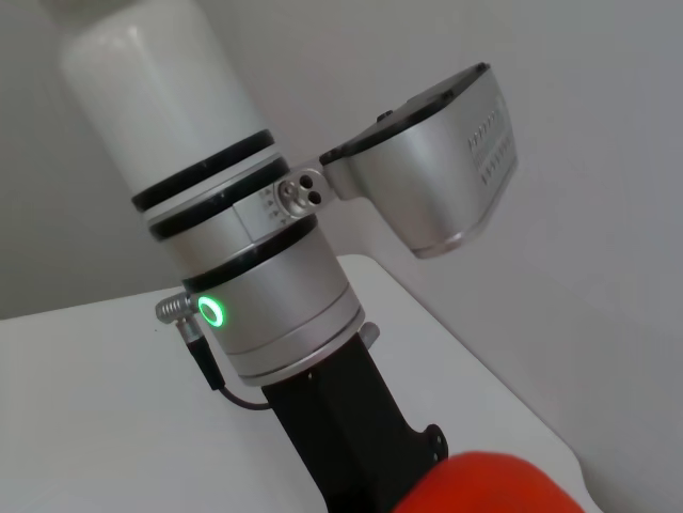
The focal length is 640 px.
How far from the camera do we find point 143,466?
499 mm

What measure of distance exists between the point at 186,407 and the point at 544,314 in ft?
1.035

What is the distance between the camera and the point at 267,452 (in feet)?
1.689

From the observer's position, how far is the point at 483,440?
564 mm

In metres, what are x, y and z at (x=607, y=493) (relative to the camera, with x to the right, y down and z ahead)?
(0.215, 0.196, 0.543)

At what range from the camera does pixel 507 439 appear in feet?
1.861

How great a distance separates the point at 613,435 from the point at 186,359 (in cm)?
37.9

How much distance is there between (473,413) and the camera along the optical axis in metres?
0.594

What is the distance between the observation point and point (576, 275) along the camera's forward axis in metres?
0.507

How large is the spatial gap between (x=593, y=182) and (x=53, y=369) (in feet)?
1.595

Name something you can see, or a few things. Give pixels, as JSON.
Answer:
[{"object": "orange", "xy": [491, 487]}]

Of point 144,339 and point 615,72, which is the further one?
point 144,339

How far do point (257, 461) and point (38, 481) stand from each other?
160 mm

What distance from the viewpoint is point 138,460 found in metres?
0.504

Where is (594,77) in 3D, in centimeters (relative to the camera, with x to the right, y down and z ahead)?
(17.0, -12.5, 45.1)

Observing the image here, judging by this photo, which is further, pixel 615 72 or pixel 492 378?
pixel 492 378

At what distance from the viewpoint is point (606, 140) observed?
0.455 metres
